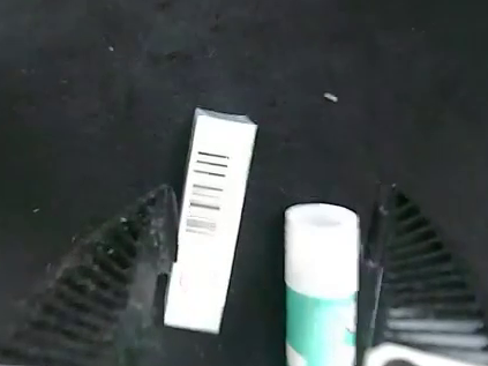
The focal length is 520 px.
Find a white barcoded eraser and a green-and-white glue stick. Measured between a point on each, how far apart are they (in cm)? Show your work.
White barcoded eraser: at (209, 217), depth ≈ 13.5 cm
Green-and-white glue stick: at (320, 316), depth ≈ 13.6 cm
Gap in the image plane ≈ 3.9 cm
Depth gap = 13.6 − 13.5 = 0.1 cm
Straight-line distance = √(gap in the image plane² + depth gap²) = √(3.9² + 0.1²) = 3.9 cm
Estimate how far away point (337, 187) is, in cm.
15.1
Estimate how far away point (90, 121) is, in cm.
14.1
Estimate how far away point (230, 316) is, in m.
0.16
